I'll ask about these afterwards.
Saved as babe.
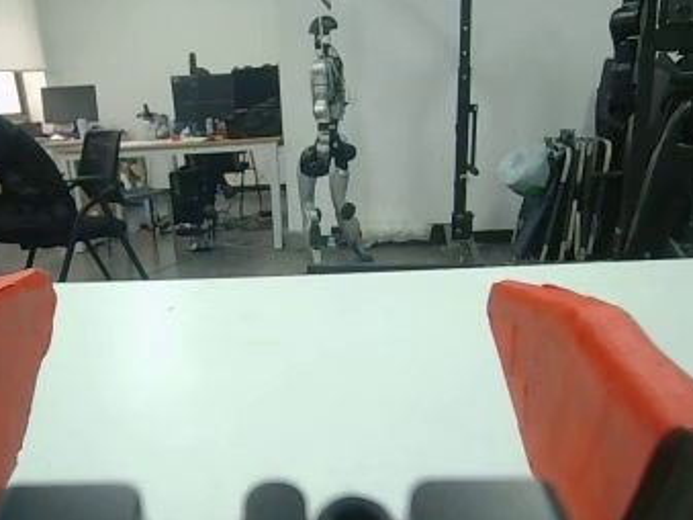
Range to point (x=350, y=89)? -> 3.33 meters
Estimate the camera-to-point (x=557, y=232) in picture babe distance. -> 2.47 meters
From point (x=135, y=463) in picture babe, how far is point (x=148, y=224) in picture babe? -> 3.64 meters
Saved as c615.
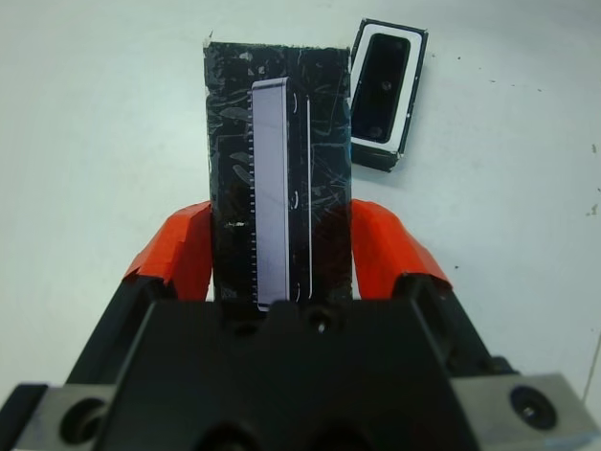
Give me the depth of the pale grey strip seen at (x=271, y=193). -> 0.11 meters
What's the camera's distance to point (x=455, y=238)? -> 0.19 meters
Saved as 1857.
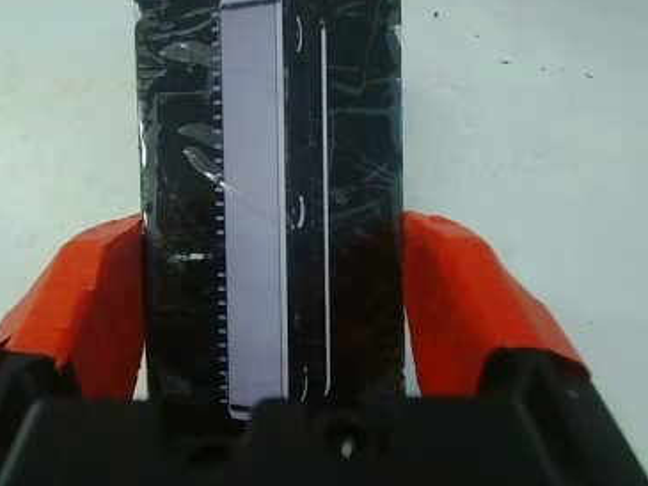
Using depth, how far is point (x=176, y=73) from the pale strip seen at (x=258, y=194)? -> 0.03 meters
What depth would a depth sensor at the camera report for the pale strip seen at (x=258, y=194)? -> 0.11 meters
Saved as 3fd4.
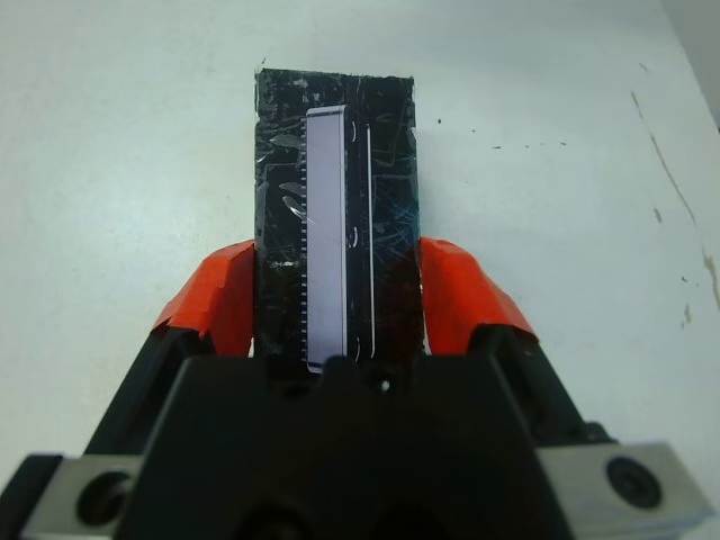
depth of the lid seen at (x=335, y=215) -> 0.11 meters
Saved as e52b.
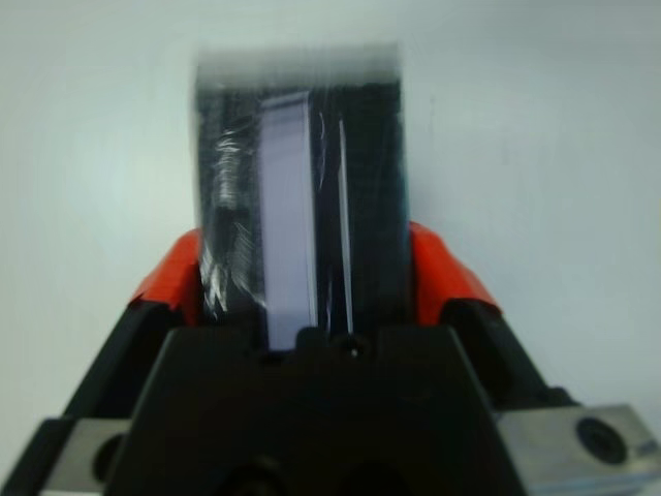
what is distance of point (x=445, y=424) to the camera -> 0.05 meters
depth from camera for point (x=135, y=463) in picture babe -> 0.31 meters
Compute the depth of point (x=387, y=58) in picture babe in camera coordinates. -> 3.23 meters
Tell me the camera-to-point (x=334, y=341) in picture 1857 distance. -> 0.11 meters
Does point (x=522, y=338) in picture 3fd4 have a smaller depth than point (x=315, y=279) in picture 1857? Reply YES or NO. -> YES
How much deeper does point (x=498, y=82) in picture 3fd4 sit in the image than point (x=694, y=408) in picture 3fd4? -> 0.04 meters
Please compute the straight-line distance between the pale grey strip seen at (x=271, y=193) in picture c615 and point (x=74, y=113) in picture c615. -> 0.21 meters
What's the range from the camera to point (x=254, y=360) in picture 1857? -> 0.11 meters
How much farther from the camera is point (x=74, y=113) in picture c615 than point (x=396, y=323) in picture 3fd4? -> 0.11 meters
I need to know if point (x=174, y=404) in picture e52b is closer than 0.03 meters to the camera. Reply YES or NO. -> NO
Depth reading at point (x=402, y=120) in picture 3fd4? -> 0.12 meters
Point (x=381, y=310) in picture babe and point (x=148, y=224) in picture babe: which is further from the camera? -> point (x=148, y=224) in picture babe
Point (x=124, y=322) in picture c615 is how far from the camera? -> 0.06 meters
